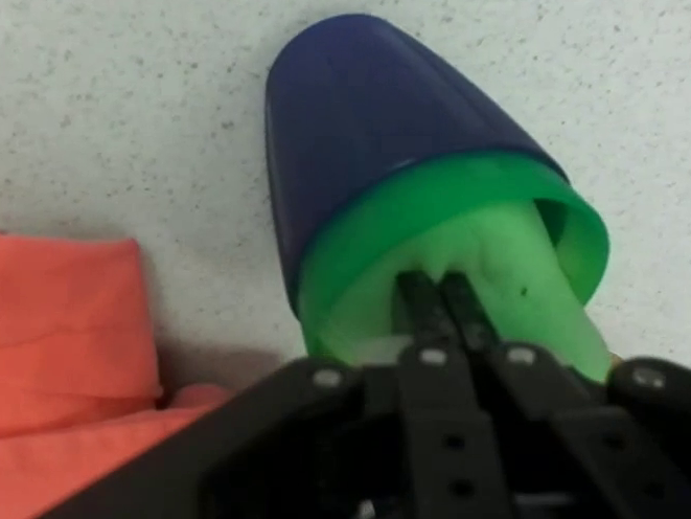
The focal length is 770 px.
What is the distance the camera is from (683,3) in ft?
0.895

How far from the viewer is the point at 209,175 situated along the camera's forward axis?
0.863 ft

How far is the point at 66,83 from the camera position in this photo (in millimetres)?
229

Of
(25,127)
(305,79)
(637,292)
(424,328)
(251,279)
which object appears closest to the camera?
(424,328)

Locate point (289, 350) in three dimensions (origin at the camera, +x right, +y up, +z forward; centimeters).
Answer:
(-2.4, -3.8, 32.5)

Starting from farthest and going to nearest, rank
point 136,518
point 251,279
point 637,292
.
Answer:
point 637,292, point 251,279, point 136,518

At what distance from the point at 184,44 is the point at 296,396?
0.152 metres

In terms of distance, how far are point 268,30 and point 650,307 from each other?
0.232 metres

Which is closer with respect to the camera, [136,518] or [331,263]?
[136,518]

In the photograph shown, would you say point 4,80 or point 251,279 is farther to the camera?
point 251,279

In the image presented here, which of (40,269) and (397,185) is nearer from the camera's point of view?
(397,185)

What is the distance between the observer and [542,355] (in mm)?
132

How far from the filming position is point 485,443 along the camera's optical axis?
101 mm

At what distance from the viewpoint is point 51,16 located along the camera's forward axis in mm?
216

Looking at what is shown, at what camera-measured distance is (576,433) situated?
103 mm

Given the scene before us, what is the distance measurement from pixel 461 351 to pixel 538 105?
0.173 meters

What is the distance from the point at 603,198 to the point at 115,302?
197mm

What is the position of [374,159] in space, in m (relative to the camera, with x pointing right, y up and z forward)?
(0.006, 0.022, 0.167)

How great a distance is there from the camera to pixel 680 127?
1.008 ft

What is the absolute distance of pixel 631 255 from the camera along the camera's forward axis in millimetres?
345

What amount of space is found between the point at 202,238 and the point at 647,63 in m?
0.173

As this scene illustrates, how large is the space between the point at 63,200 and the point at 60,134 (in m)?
0.025

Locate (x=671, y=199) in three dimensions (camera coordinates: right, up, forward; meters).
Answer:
(0.135, 0.025, 0.331)
